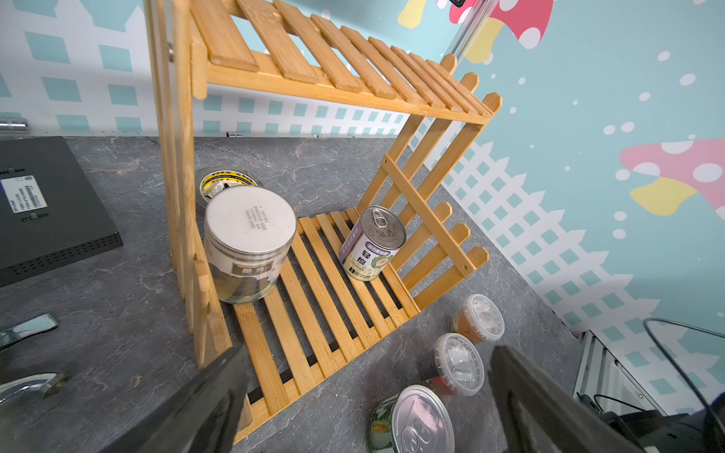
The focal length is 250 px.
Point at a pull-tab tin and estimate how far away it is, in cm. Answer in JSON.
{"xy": [372, 242], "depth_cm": 33.9}
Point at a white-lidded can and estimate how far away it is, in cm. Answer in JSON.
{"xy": [250, 227], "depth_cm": 24.3}
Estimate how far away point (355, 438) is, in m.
0.280
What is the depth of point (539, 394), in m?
0.068
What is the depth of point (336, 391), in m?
0.300
